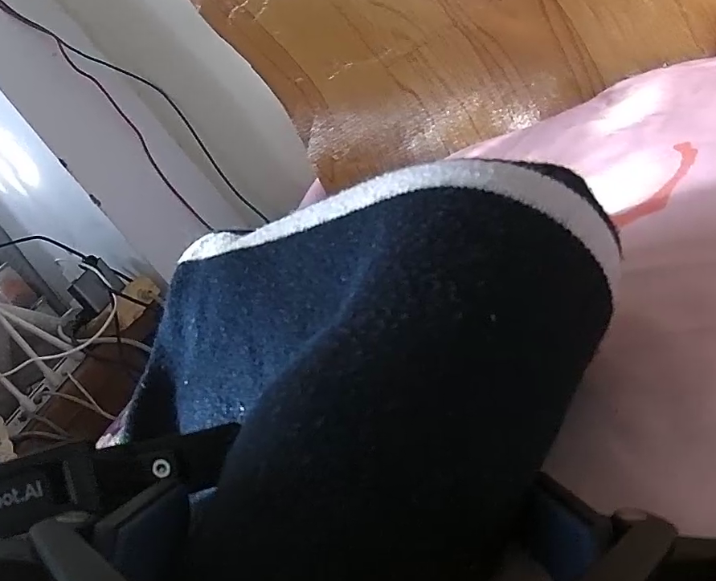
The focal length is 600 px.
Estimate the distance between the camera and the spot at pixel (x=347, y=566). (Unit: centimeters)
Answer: 10 centimetres.
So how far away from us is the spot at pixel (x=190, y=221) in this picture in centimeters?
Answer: 76 centimetres.
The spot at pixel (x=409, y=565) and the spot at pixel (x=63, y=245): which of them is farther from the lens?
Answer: The spot at pixel (x=63, y=245).
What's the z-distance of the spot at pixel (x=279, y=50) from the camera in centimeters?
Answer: 58 centimetres.
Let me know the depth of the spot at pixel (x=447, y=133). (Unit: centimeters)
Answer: 54 centimetres.
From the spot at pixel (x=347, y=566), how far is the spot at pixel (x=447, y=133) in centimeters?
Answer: 49 centimetres.
